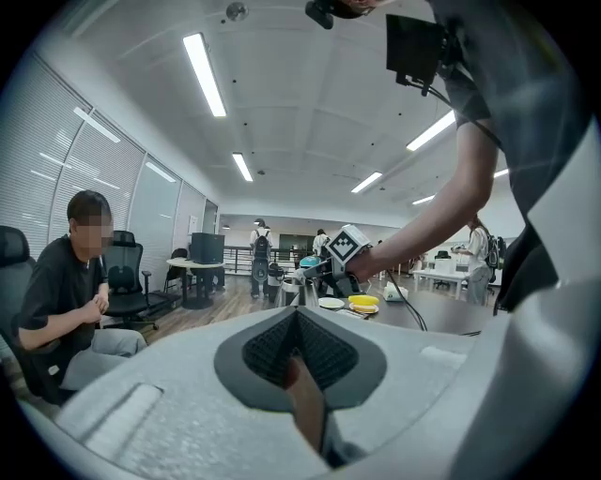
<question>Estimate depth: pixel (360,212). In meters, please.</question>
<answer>around 5.147m</answer>
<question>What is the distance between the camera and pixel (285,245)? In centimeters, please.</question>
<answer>around 546.1cm</answer>
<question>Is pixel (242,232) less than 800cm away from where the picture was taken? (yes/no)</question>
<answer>yes</answer>
